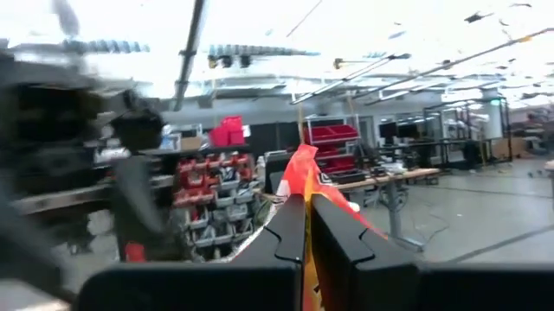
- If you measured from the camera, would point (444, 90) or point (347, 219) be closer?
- point (347, 219)
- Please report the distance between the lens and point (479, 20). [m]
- ~3.97 meters
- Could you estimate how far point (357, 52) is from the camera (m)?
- ~4.69 meters
